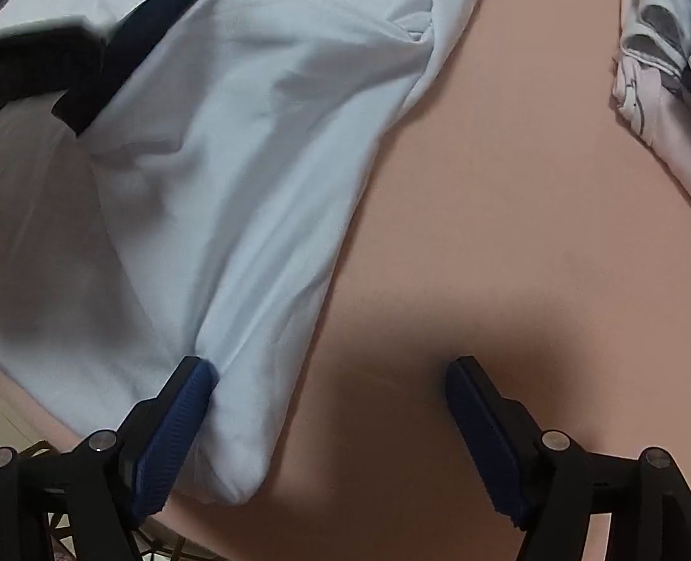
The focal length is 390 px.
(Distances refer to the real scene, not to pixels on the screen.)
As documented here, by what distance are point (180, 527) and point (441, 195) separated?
0.16 m

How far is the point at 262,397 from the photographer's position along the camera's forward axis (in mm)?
108

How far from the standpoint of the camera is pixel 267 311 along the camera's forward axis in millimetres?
112

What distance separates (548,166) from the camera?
0.12 m

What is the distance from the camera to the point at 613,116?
0.400ft

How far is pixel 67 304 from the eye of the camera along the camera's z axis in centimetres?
11.9

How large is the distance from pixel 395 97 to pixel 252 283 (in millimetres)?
76

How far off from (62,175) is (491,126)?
0.17 meters

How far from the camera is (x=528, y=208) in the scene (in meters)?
0.12

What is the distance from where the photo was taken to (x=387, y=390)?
12.0cm

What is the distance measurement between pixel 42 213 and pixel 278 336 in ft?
0.37

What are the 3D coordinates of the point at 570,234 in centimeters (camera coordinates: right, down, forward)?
(8.0, -1.5, 12.1)

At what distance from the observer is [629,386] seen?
11.6 centimetres

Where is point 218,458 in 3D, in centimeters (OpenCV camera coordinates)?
(-3.9, 5.7, 10.8)

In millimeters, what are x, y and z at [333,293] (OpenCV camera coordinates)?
(-4, 4, 122)

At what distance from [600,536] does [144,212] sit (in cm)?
21.9

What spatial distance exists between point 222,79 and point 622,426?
0.646 ft

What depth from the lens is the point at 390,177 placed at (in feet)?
0.41
